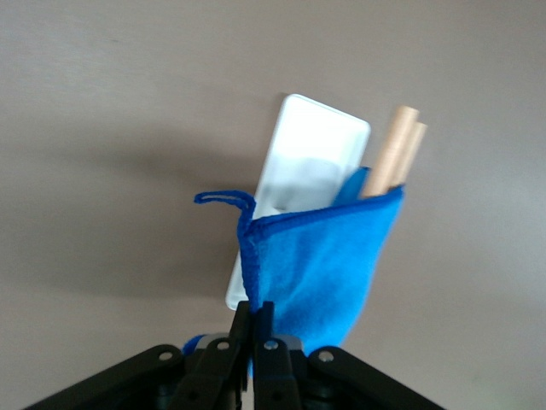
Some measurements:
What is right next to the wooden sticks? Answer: The blue cloth is right next to the wooden sticks, covering their lower ends.
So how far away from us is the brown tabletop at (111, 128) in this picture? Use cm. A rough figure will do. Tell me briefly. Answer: Somewhere near 28cm.
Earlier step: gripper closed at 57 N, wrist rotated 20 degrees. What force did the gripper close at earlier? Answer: 57 N
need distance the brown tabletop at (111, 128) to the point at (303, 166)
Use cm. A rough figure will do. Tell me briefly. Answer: I get 19cm.
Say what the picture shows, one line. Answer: A black robot gripper at a blue cloth item, with a white flat object and pale wooden sticks poking out above it, against a plain beige surface.
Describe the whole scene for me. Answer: A black gripper is at the bottom of the frame with a blue cloth item at its fingers. A flat white rounded rectangular object and light wooden sticks stick out from behind or inside the cloth. The background is a plain greyish-beige surface with a soft shadow on the left.
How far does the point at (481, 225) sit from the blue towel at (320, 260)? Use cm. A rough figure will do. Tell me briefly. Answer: My estimate is 40cm.
